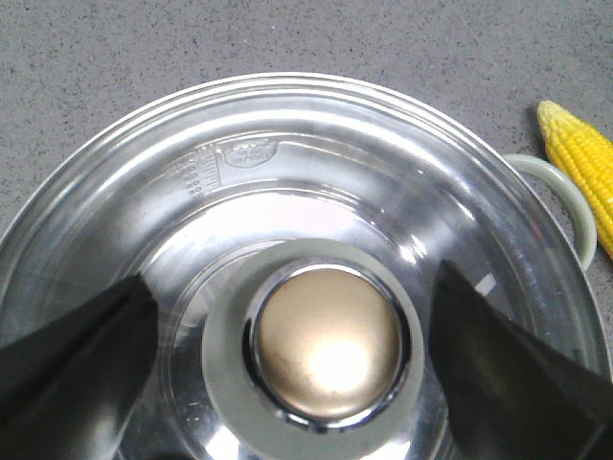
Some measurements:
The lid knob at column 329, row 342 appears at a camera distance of 12.3 cm.
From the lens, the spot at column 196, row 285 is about 26.7 cm away.
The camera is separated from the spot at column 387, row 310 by 12.9 cm.
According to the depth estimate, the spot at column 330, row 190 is 26.7 cm from the camera.
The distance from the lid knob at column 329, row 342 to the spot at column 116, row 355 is 5.4 cm.
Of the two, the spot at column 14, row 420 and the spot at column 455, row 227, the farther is the spot at column 455, row 227.
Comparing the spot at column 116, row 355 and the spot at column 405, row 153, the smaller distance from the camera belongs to the spot at column 116, row 355.
